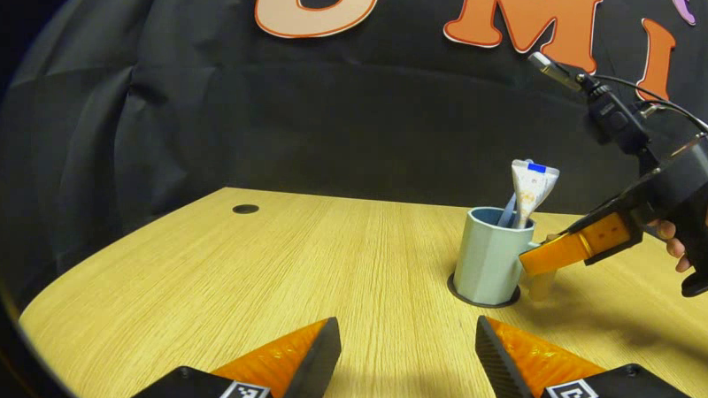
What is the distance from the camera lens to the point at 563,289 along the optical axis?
28.6 cm

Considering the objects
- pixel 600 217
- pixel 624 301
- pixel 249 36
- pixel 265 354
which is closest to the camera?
pixel 265 354

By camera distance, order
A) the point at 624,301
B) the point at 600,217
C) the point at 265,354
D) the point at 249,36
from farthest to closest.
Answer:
1. the point at 249,36
2. the point at 624,301
3. the point at 600,217
4. the point at 265,354

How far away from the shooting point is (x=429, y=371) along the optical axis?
18.5cm

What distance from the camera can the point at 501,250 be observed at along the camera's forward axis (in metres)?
0.26

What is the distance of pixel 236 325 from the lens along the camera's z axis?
0.760 ft

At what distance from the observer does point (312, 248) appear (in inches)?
15.85

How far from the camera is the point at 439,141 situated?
53.1cm

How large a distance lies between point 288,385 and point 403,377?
143mm

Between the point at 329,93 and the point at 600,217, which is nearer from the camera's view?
the point at 600,217

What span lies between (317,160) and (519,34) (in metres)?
0.51

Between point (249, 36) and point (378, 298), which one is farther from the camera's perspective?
point (249, 36)

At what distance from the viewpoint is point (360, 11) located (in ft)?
1.37

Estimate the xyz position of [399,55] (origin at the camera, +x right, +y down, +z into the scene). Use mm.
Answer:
(72, -303, 458)

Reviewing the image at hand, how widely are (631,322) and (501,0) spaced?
662mm

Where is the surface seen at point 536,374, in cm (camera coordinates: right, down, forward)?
(6.5, 7.7, 7.0)

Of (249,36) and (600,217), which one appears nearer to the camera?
(600,217)

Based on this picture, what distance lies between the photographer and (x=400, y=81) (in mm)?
483

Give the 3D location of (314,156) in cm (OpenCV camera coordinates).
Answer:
(-8.2, -9.6, 56.7)

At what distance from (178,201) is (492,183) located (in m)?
0.74

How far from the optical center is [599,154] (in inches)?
19.12

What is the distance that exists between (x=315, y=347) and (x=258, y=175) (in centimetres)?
53.5

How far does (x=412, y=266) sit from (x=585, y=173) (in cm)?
53.0
